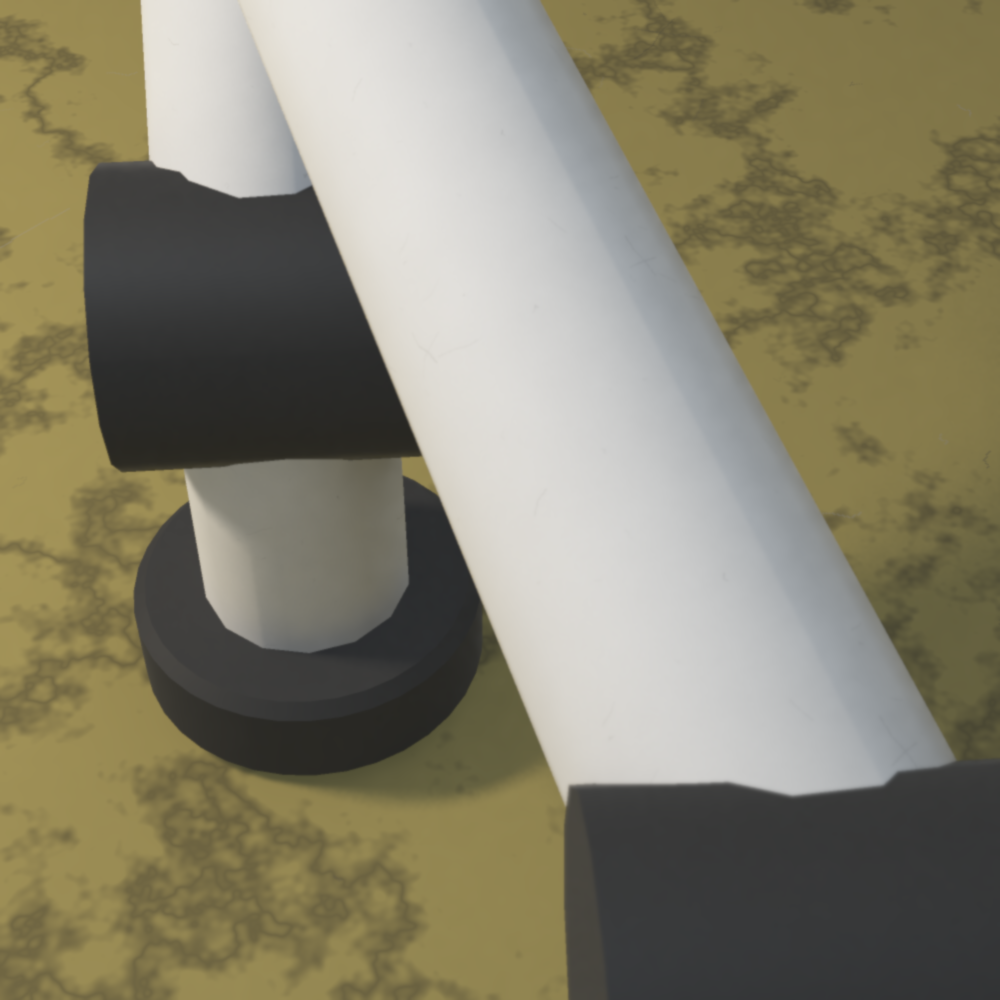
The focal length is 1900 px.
What is the distance between the camera and pixel <313, 756>? Give it in cm. Round it. Format: JSON Answer: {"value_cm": 57}
What is the distance between the camera and pixel <457, 161>? Give it in cm. Round it. Format: JSON Answer: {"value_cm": 37}
What is the distance between the camera and pixel <358, 255>? Give it in cm. Round it. Format: JSON Answer: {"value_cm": 38}
What is the distance between the camera and pixel <383, 686>? Give it in cm. Round it. Format: JSON Answer: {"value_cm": 56}
What is the distance between the camera and pixel <85, 418>? Give it in cm. Round it. Format: JSON Answer: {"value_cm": 68}
